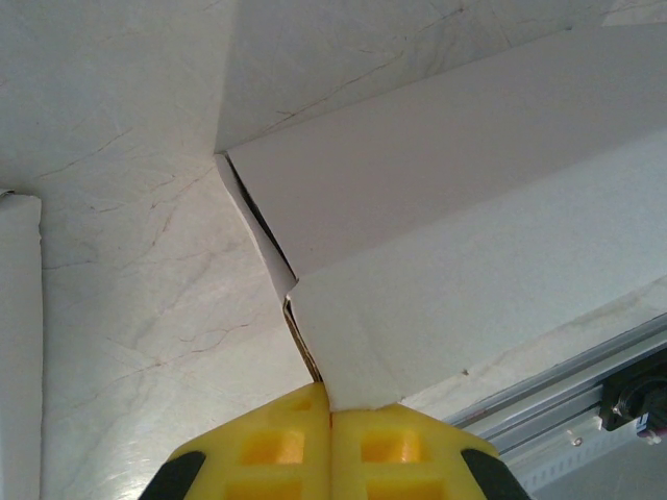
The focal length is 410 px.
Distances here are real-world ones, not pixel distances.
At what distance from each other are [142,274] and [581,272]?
18.0 centimetres

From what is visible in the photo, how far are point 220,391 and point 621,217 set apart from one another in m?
0.21

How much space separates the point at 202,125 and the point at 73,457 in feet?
0.65

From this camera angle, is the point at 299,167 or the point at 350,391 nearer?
the point at 350,391

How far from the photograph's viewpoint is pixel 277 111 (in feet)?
0.61

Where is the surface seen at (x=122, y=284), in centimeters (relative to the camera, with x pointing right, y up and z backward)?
(-9.9, -1.6, -19.6)

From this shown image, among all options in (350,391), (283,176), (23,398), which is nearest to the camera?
(350,391)

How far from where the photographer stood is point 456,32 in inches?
7.81

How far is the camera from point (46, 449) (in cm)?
21.8

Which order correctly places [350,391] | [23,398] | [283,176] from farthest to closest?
[23,398] → [283,176] → [350,391]

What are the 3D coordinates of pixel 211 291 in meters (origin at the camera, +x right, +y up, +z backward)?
(-0.060, -0.021, -0.212)

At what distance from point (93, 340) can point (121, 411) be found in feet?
0.16

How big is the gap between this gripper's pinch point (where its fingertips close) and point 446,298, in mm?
39

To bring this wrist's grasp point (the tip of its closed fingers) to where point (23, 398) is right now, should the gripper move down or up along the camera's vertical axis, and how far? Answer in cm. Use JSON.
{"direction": "down", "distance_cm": 3.2}

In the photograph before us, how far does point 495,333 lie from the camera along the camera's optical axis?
99 millimetres

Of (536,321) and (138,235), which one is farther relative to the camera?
(138,235)

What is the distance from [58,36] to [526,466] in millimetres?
476

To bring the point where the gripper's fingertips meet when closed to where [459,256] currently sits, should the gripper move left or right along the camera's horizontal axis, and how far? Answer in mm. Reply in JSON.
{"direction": "right", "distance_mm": 35}

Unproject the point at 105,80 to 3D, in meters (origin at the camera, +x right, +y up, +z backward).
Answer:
(-0.088, 0.068, -0.161)

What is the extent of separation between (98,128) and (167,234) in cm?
5.3

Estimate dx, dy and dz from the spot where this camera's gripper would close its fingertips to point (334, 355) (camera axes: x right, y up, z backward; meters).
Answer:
(0.001, 0.011, -0.002)

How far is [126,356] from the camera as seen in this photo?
0.21m

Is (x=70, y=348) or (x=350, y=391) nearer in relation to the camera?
(x=350, y=391)

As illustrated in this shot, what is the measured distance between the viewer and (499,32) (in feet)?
0.68

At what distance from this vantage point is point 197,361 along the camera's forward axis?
0.744ft

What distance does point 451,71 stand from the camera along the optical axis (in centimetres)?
20.6

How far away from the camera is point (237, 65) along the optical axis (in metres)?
0.17
